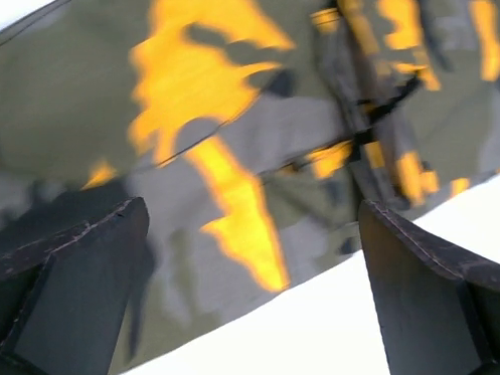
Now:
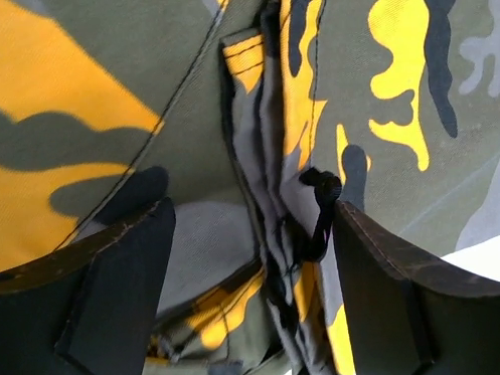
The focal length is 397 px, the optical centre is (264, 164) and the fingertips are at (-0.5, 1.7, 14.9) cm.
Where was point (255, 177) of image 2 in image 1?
[335, 83]
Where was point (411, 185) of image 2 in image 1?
[430, 98]
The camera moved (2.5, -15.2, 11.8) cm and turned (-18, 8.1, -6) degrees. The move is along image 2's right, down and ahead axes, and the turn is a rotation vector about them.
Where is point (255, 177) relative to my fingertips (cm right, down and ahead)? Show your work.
In image 1: (335, 83)
Lens distortion: small
With the camera's turn undone = (335, 83) rotated by (18, -8.1, 6) degrees = (299, -52)
Disparity in y = -52 - 177 = -229 px
Pixels from centre = -52 - 164 = -216 px
Depth = (focal length * move down - pixels from centre * move ahead) / disparity = (397 * (-15.2) - (-216) * 11.8) / (-229) = (-6034.4 - (-2548.8)) / (-229) = -3485.6 / (-229) = 15.2 cm
Right of the camera = (x - centre x) * depth / focal length = (255 - 264) * 15.2 / 397 = -0.3 cm
Down from the camera = (y - centre y) * depth / focal length = (177 - 164) * 15.2 / 397 = 0.5 cm
From the fingertips = (right, down, depth) - fingertips = (-0.3, 0.5, 15.2) - (-0.5, 1.7, 14.9) = (0.2, -1.2, 0.3) cm
Between the fingers? maybe
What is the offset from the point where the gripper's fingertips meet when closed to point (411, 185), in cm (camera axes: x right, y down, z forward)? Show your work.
In image 1: (430, 98)
Lens distortion: small
With the camera's turn undone = (430, 98) rotated by (18, -8.1, 6) degrees = (393, -18)
Disparity in y = -18 - 185 = -203 px
Pixels from centre = -18 - 164 = -182 px
Depth = (focal length * move down - pixels from centre * move ahead) / disparity = (397 * (-15.2) - (-182) * 11.8) / (-203) = (-6034.4 - (-2147.6)) / (-203) = -3886.8 / (-203) = 19.1 cm
Right of the camera = (x - centre x) * depth / focal length = (411 - 264) * 19.1 / 397 = 7.1 cm
Down from the camera = (y - centre y) * depth / focal length = (185 - 164) * 19.1 / 397 = 1.0 cm
From the fingertips = (right, down, depth) - fingertips = (7.1, 1.0, 19.1) - (-0.5, 1.7, 14.9) = (7.6, -0.7, 4.2) cm
Between the fingers? no
